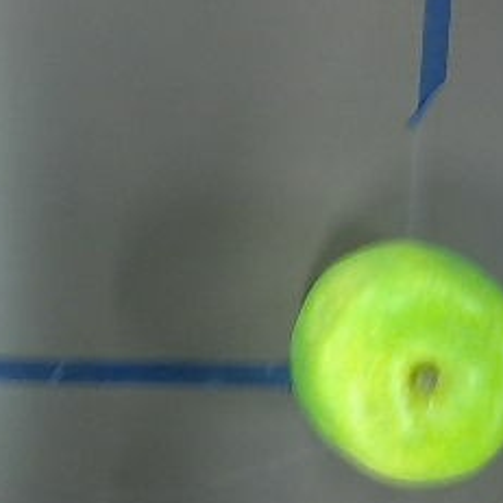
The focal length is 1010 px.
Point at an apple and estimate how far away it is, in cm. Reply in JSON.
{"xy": [414, 369], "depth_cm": 32.5}
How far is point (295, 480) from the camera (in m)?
0.39
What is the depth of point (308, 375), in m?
0.34
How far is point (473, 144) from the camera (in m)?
0.38
